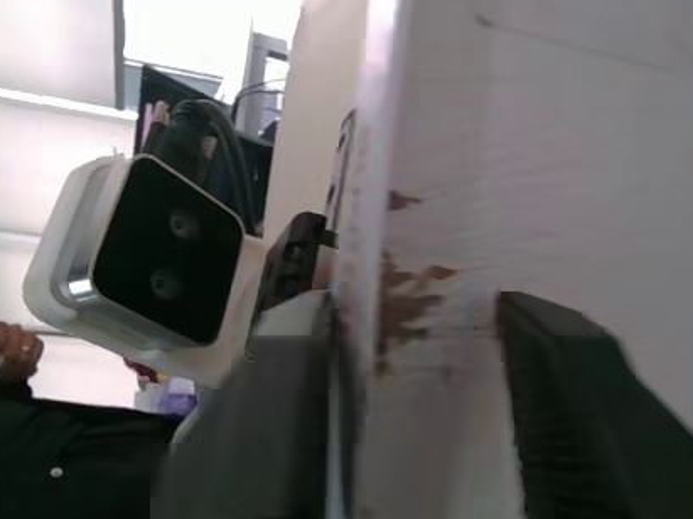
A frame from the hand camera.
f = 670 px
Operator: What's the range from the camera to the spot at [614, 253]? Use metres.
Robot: 0.110 metres.
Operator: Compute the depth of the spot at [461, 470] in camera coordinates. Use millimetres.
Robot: 98 millimetres.
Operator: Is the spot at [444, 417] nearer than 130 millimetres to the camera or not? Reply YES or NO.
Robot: YES.
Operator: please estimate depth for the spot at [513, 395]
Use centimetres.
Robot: 8.9 centimetres.
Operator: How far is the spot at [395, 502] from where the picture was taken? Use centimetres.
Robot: 9.8 centimetres.
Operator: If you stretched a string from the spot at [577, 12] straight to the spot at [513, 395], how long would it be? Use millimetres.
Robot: 60 millimetres.
